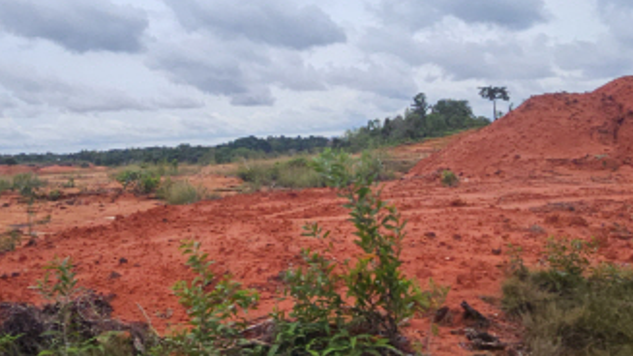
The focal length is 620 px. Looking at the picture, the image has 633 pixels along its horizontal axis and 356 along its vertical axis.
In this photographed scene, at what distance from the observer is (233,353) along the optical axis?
11.7 feet

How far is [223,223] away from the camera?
7785 millimetres

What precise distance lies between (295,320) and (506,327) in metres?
1.29

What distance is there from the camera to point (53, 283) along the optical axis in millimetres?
4791

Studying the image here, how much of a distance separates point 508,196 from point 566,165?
15.9ft

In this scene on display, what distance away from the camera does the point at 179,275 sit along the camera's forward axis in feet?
17.1

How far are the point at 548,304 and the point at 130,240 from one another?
4.51 metres

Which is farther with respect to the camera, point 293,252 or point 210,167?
point 210,167

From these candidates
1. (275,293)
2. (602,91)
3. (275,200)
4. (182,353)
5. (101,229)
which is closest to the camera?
(182,353)

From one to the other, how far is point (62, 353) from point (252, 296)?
1.11 metres

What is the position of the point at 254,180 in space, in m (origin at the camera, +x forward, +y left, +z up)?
(14.18, 1.47, -0.04)

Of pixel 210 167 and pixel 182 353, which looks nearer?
pixel 182 353

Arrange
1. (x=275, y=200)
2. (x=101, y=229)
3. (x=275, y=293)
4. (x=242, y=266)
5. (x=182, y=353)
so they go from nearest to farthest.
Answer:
(x=182, y=353) < (x=275, y=293) < (x=242, y=266) < (x=101, y=229) < (x=275, y=200)

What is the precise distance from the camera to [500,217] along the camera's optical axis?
24.5ft

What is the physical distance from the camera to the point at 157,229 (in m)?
7.53

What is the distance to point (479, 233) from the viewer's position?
6654mm

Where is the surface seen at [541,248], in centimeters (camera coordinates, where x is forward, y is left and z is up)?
(583, -198, -61)

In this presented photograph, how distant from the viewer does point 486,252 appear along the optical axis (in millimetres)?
5770

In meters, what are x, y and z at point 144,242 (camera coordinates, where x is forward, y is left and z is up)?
(6.63, 1.88, -0.69)

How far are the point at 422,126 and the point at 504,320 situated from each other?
26.5 m

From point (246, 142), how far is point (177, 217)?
2800cm

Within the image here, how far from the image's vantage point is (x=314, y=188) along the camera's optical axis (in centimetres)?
1194

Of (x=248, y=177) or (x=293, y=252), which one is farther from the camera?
(x=248, y=177)
